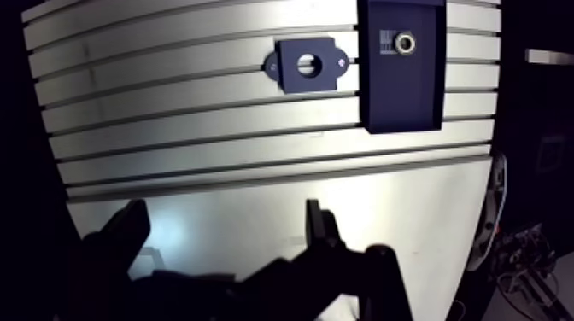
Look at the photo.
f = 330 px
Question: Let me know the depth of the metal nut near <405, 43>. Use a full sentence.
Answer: Relative to the camera, the metal nut near <405, 43> sits at a depth of 17.2 in.

